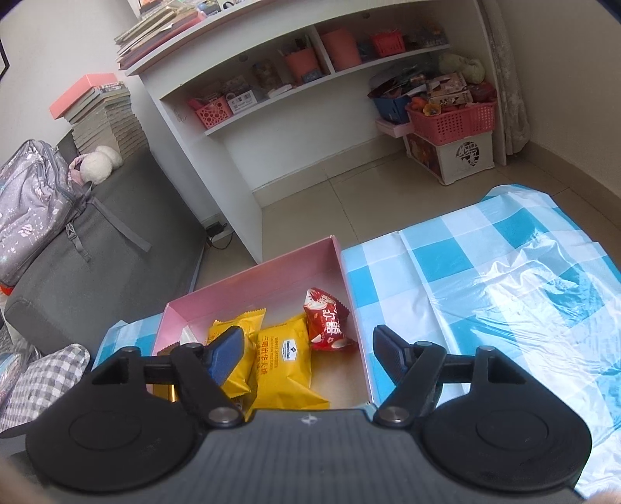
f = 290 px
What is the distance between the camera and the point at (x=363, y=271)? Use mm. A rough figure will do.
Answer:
332 mm
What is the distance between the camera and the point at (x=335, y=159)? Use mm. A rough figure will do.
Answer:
1194 mm
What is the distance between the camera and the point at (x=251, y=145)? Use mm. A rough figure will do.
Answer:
1106 mm
